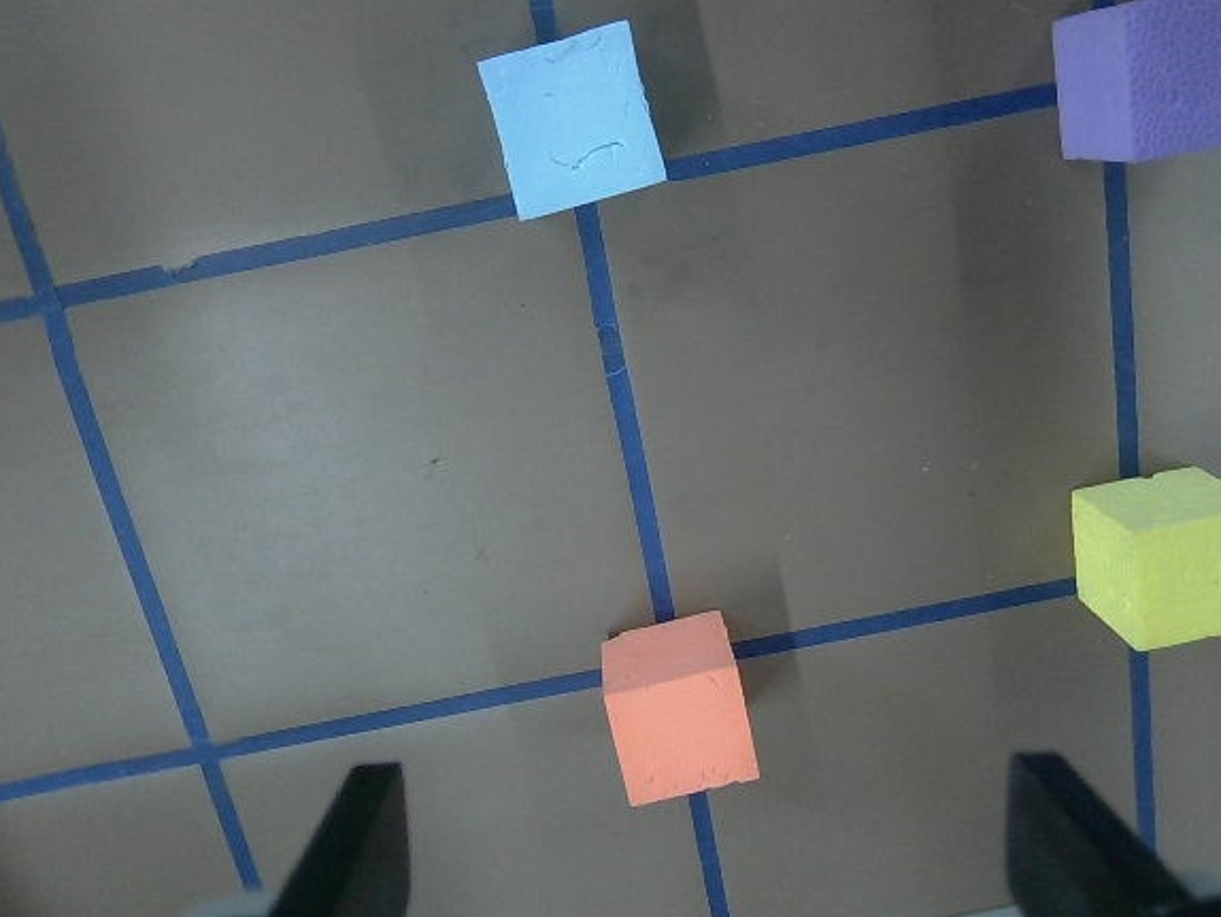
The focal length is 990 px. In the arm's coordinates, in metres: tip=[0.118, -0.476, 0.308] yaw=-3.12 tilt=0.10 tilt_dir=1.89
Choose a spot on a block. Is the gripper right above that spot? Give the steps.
Block: at (1179, 73)
Going straight down, the gripper lands at: (633, 410)
Error right in the image: about 0.209 m
Error up in the image: about 0.138 m
Image right, in the arm's axes = (cos(yaw), sin(yaw)) = (cos(-3.12), sin(-3.12)) = (-1.000, -0.022)
Image up, in the arm's axes = (-sin(yaw), cos(yaw)) = (0.022, -1.000)
Move = error right * image right + error up * image up = 0.209 * (-1.000, -0.022) + 0.138 * (0.022, -1.000) = (-0.206, -0.143) m
Target = tip + move = (0.118, -0.476) + (-0.206, -0.143) = (-0.088, -0.619) m
Length of the move = sqrt((-0.206)^2 + (-0.143)^2) = 0.251 m
Lined up (within 0.02 m)? 0.251 >= 0.02, so no
